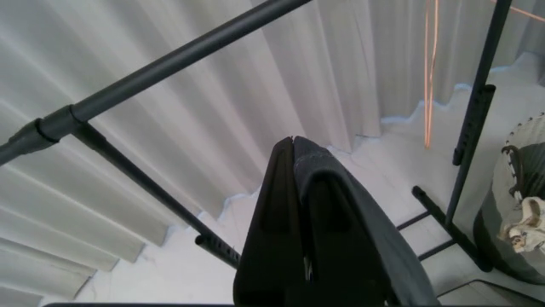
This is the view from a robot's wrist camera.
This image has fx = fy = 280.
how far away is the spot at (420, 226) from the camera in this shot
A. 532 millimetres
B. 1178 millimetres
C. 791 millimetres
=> B. 1178 millimetres
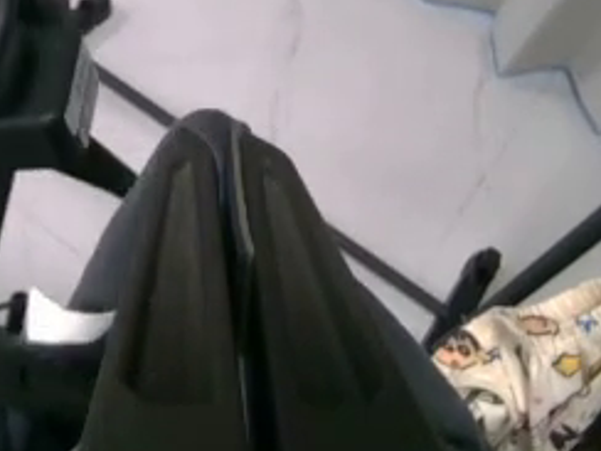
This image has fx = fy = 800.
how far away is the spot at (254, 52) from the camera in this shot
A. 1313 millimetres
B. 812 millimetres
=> A. 1313 millimetres
